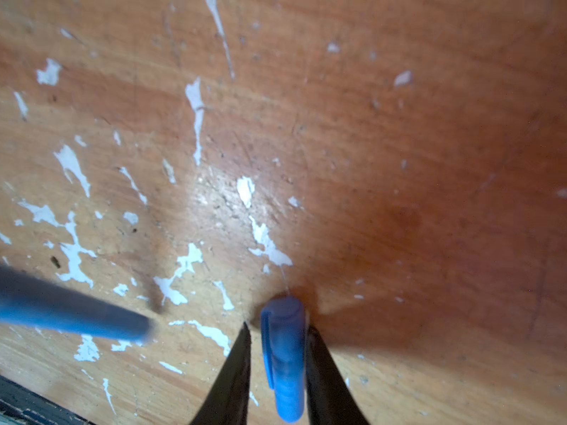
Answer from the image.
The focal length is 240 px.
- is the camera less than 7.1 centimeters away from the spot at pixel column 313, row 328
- no
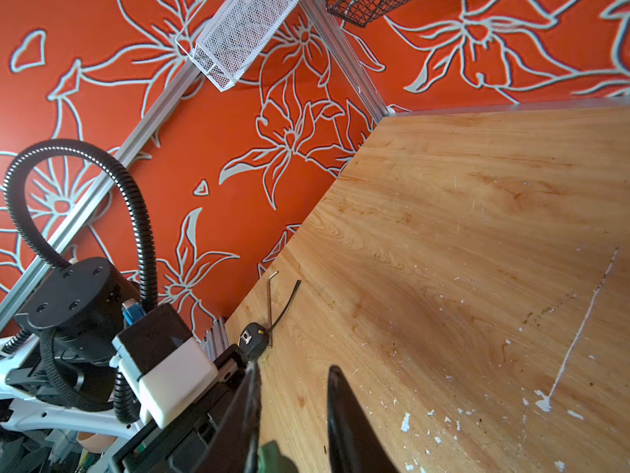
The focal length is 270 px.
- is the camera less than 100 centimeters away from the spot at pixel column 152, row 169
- yes
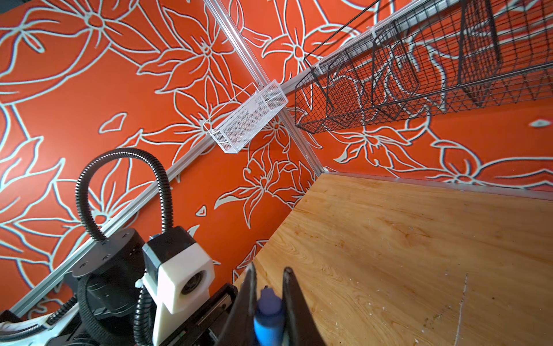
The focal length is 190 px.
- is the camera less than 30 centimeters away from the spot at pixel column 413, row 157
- no
